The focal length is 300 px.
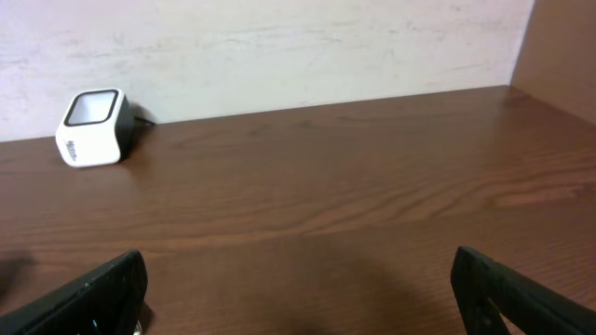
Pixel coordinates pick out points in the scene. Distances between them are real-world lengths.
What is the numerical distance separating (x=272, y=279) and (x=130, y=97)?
1.490ft

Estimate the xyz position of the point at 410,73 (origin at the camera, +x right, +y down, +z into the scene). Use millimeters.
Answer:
(227, -182, 594)

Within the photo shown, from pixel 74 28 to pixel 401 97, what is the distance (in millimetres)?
597

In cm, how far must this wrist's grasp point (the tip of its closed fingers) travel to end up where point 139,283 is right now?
4.7

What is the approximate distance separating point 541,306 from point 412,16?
1.906 ft

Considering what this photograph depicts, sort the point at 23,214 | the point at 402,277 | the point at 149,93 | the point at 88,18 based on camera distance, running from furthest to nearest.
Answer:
the point at 149,93, the point at 88,18, the point at 23,214, the point at 402,277

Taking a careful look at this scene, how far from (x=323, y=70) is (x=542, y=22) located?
1.316 feet

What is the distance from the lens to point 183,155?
48.2 cm

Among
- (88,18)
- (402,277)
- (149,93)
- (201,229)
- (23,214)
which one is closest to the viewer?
(402,277)

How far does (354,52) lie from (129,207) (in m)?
0.45

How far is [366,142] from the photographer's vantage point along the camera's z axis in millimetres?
476

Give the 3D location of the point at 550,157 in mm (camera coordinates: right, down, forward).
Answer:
(352, -12, 412)

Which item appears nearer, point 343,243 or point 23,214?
point 343,243

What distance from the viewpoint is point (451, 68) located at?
0.60 metres

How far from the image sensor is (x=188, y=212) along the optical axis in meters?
0.37

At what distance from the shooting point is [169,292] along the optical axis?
27.9 cm

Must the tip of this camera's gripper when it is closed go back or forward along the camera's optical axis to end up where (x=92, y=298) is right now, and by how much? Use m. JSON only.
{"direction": "back", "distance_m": 0.025}

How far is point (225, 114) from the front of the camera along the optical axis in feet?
1.95

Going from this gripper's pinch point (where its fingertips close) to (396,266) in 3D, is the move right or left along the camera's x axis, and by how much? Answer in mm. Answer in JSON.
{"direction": "right", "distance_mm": 96}

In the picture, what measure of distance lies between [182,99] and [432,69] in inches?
19.17

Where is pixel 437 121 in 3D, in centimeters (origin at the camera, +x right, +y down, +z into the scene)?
(24.5, -7.7, 51.9)

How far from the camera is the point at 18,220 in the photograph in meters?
0.38

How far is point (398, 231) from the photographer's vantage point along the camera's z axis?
32.1 centimetres

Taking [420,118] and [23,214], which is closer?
[23,214]

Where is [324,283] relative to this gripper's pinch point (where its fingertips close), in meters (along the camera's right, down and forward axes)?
(0.027, 0.072, 0.181)

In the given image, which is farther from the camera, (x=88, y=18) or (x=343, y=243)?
(x=88, y=18)

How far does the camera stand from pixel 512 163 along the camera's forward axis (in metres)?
0.41
